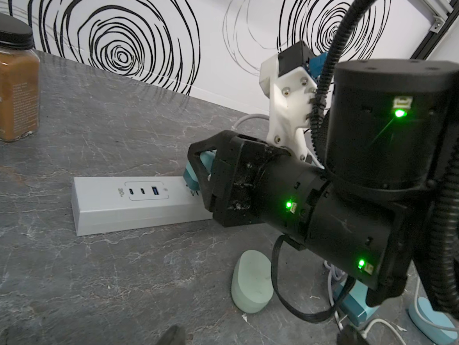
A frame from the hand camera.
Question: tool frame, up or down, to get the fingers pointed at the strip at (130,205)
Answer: The gripper should go down.

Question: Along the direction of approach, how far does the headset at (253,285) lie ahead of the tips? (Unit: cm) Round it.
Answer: Estimated 12 cm.

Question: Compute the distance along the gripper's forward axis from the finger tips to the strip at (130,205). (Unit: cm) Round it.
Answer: Approximately 15 cm.

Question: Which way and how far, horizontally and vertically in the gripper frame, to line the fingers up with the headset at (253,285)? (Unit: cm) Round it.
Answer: Shift 1 cm left and 11 cm down.

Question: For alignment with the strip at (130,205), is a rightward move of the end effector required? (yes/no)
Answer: no

